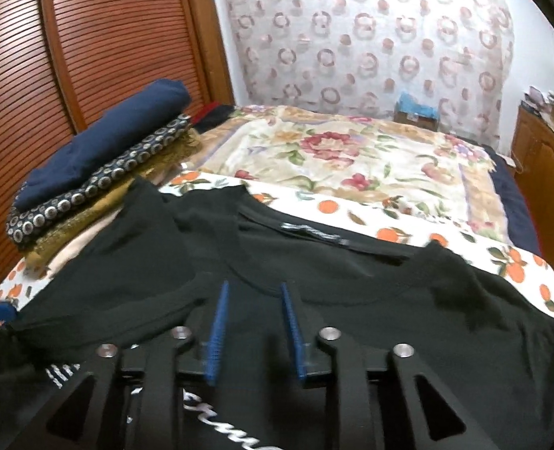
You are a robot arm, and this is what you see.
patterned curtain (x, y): (360, 30)
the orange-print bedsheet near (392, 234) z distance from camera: 208 mm
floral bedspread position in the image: (340, 150)
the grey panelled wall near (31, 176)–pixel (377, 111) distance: No grey panelled wall visible
